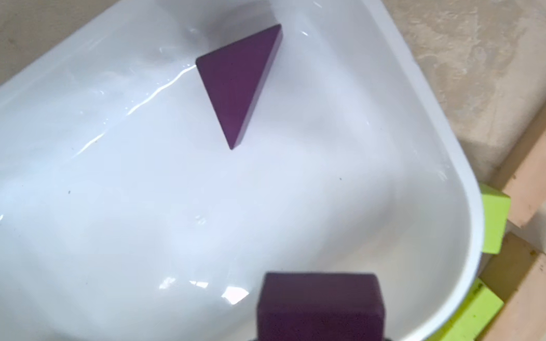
The camera sees the surface at (531, 52) at a depth of 170 millimetres.
The direct distance between the surface at (385, 67) and the surface at (45, 193) works out to 182 millimetres.
The Euclidean distance from the surface at (451, 157) to the surface at (218, 97) measures 100 millimetres.
In the comparison between the surface at (454, 164) and the surface at (45, 193), the closer to the camera is the surface at (454, 164).
The surface at (451, 157) lies at roughly 123 millimetres from the camera.
The camera's distance to the surface at (218, 97) comes out to 157 millimetres.
